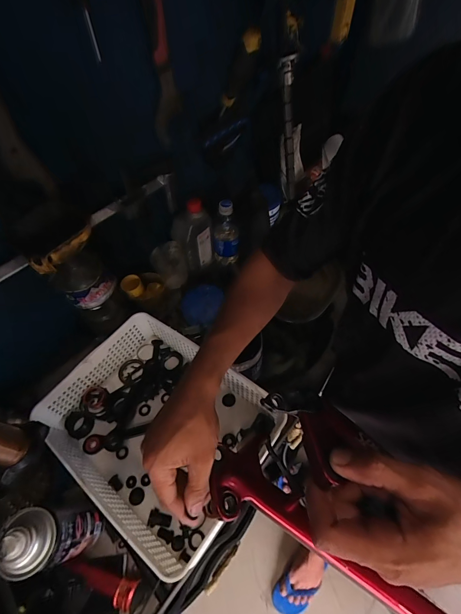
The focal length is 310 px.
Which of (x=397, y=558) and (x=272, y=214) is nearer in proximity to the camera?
(x=397, y=558)

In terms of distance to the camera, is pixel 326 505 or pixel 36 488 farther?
pixel 36 488

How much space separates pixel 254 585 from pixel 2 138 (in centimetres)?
137.8

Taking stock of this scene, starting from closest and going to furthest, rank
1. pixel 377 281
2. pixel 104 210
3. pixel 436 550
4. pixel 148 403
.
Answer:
pixel 436 550
pixel 377 281
pixel 104 210
pixel 148 403

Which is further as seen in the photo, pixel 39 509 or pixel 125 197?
pixel 125 197

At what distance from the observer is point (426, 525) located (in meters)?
0.191

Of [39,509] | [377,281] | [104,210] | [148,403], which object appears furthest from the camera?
[148,403]

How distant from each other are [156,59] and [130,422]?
22.64 inches

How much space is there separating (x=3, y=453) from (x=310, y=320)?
535mm

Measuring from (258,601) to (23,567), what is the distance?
3.429 ft

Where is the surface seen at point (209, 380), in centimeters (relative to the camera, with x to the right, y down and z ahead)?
(-2.2, 8.0, 33.3)

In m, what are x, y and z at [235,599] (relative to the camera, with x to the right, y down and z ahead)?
(0.018, 0.974, 1.019)

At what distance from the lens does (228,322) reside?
0.388m

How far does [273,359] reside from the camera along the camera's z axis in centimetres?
57.7

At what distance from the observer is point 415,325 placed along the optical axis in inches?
9.70

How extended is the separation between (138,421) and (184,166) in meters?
0.477

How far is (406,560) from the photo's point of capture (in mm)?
182

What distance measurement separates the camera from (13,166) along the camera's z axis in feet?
1.259

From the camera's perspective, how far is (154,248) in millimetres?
651

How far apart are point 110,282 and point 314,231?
32.0cm

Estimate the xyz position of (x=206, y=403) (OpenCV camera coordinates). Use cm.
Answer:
(-2.5, 10.2, 32.2)

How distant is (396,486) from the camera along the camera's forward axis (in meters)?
0.205

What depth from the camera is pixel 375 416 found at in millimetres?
359
